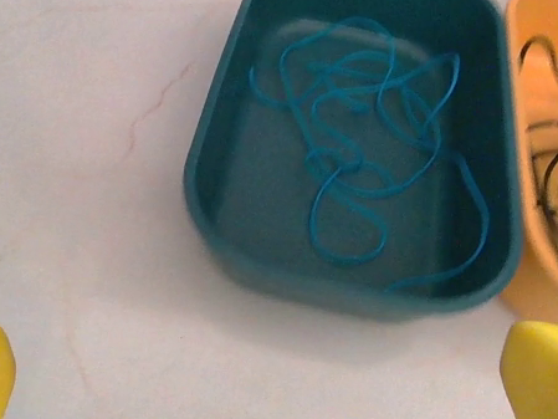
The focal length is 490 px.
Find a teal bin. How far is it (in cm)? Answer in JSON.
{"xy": [251, 185], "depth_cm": 30.5}
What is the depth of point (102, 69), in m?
0.350
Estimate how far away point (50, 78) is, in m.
0.342
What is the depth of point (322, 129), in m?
0.332
